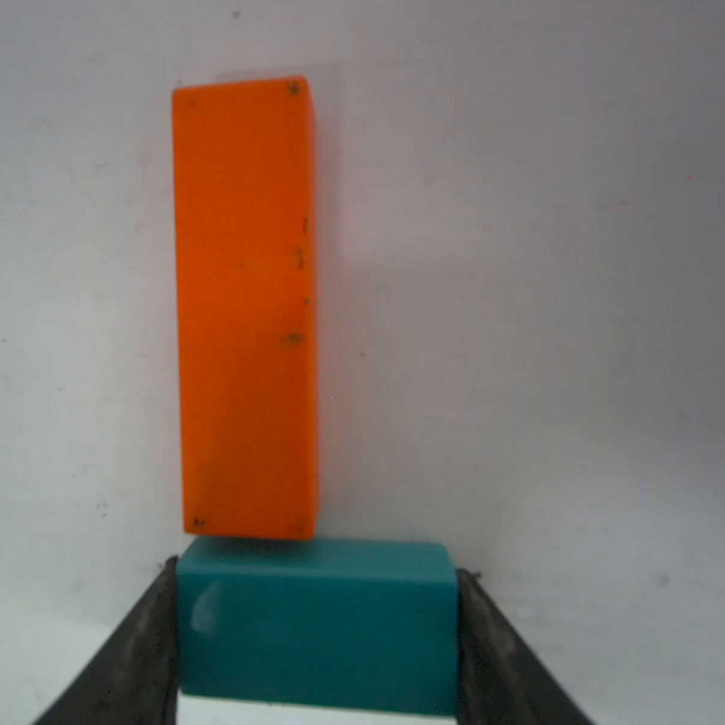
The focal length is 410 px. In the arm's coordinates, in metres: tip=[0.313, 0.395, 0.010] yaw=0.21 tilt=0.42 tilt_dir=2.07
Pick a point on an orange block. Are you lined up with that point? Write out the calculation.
Orange block: pixel (246, 309)
Going straight down, the gripper lands at: (330, 591)
Offset right in the image ≈ -0.016 m
Offset up in the image ≈ 0.062 m
Image right, in the arm's axes = (cos(yaw), sin(yaw)) = (cos(0.21), sin(0.21)) = (0.978, 0.208)
Image up, in the arm's axes = (-sin(yaw), cos(yaw)) = (-0.208, 0.978)
Move = offset right · image right + offset up · image up = -0.016 · (0.978, 0.208) + 0.062 · (-0.208, 0.978) = (-0.029, 0.057) m
Goal = tip + move = (0.313, 0.395) + (-0.029, 0.057) = (0.284, 0.452) m
Length of the move = √((-0.029)² + 0.057²) = 0.064 m
Lined up (within 0.02 m)? 0.064 ≥ 0.02, so no
